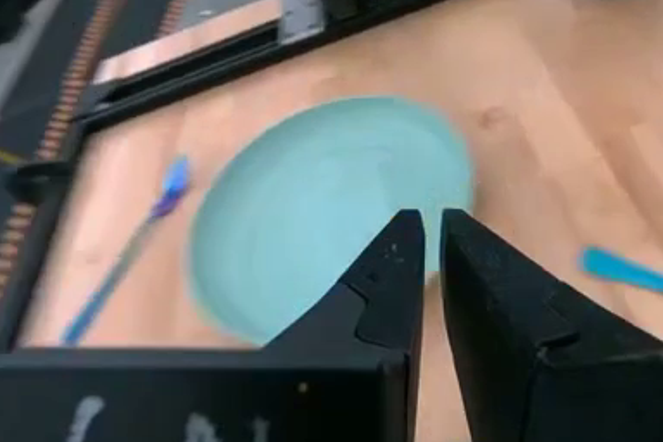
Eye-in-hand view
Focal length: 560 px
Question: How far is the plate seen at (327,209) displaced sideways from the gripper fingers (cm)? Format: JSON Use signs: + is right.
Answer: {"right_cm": -5.8}

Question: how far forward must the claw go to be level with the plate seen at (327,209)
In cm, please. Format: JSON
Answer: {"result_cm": 34.2}

